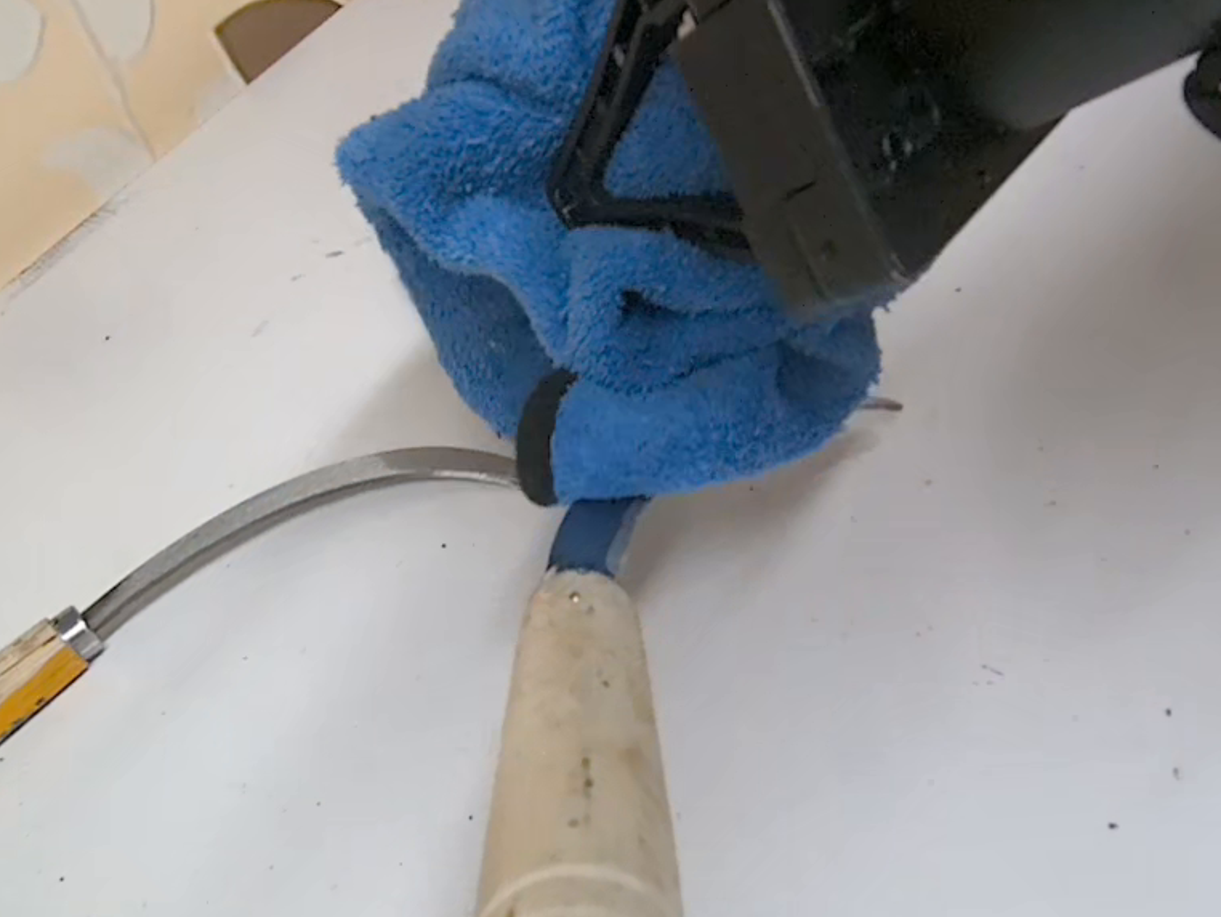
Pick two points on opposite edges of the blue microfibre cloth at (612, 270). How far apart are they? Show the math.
True size ≈ 12.6 cm
Edge pixels: (455, 22), (744, 478)
Size in pixels = √((744 - 455)² + (478 - 22)²) = 540 px
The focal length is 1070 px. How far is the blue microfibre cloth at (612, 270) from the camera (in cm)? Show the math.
Depth = focal length · true size / size in pixels = 1070 · 12.6 / 540 = 25.0 cm
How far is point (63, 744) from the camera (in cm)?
34.6
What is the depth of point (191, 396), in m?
0.458
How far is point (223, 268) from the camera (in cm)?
52.3
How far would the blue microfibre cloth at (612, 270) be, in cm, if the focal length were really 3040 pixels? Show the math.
Depth = focal length · true size / size in pixels = 3040 · 12.6 / 540 = 70.9 cm
